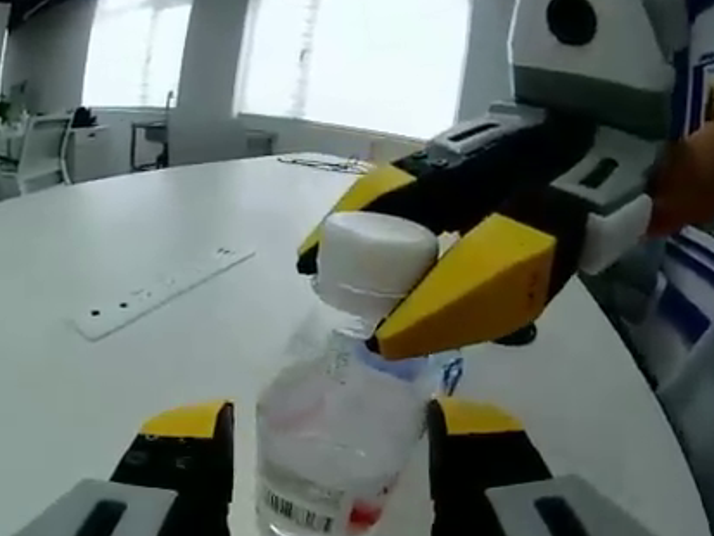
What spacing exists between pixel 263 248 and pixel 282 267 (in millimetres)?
71

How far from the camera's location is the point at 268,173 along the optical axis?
1.175 metres

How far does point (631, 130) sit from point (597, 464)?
265 millimetres

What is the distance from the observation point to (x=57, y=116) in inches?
60.78

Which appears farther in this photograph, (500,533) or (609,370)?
(609,370)

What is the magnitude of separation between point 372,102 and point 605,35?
256.2 cm

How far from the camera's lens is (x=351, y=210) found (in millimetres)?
115

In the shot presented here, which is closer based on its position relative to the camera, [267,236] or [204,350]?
[204,350]

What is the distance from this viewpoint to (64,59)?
9.720 ft

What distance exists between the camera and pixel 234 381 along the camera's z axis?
271 millimetres

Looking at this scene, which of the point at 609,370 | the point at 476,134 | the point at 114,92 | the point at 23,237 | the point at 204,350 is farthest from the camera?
the point at 114,92

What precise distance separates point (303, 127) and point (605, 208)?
2.737m

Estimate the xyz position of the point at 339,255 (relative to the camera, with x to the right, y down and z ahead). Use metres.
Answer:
(-0.004, -0.003, 0.090)

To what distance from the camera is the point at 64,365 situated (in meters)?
0.221

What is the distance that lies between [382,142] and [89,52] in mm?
3774

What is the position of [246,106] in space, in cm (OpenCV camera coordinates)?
(-89.8, -132.0, 267.3)

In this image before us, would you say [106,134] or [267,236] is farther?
[106,134]

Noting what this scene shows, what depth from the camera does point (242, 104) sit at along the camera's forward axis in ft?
8.776

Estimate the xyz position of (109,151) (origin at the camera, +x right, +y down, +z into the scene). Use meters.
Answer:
(-2.282, -1.053, 2.673)

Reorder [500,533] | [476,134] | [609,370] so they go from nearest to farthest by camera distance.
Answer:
[500,533] → [476,134] → [609,370]

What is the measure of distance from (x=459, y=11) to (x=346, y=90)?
103.3 cm

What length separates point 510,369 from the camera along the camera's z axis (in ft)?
1.148

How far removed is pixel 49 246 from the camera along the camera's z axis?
0.389m
